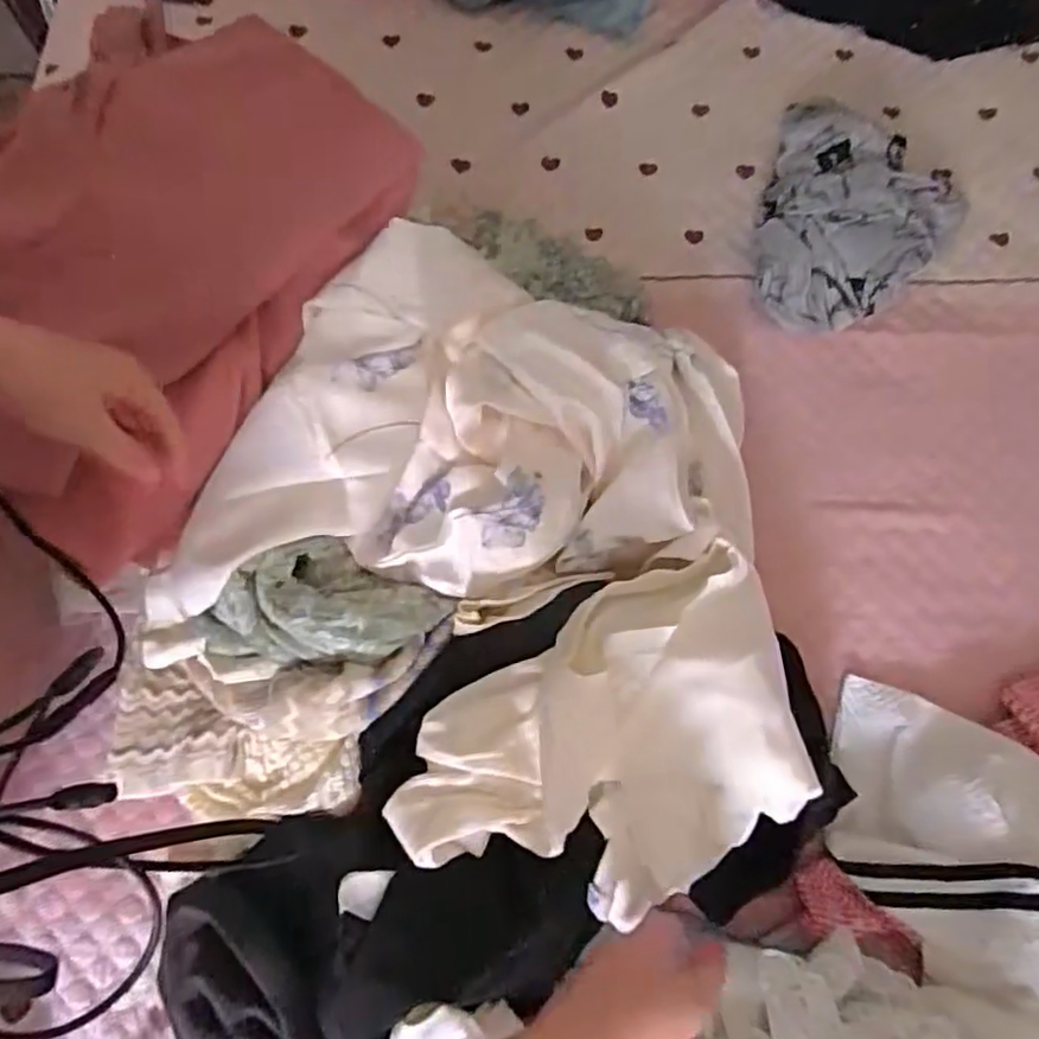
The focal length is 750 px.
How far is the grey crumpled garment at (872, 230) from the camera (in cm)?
72.4
